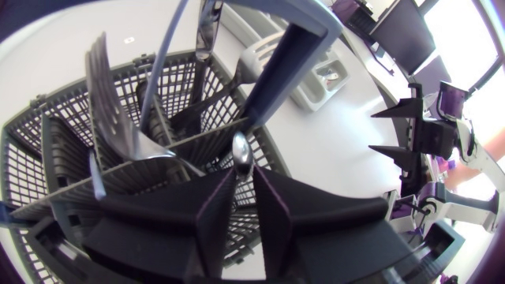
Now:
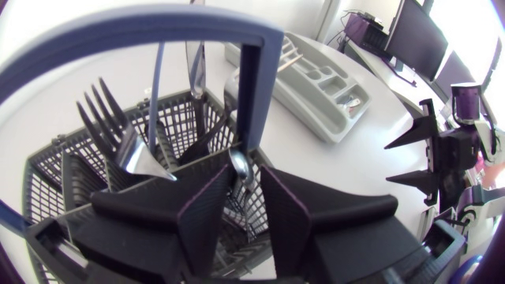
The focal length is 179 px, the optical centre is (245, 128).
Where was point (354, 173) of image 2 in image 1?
[326, 142]
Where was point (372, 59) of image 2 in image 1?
[355, 39]
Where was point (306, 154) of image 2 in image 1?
[283, 117]
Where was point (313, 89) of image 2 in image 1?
hidden
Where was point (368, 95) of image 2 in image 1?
[346, 72]
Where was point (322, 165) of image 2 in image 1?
[297, 129]
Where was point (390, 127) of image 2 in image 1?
[360, 106]
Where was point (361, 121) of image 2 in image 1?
[337, 95]
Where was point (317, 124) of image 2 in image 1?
[297, 90]
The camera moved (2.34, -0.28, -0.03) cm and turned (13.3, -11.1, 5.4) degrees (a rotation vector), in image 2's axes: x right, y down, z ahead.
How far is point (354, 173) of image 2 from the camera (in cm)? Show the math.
Match in image 1: (326, 142)
Lens distortion: too large to triangulate
Estimated depth ~ 27.4 cm
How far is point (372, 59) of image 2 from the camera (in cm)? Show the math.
Match in image 1: (355, 39)
Lens distortion: too large to triangulate
Estimated depth ~ 84.7 cm
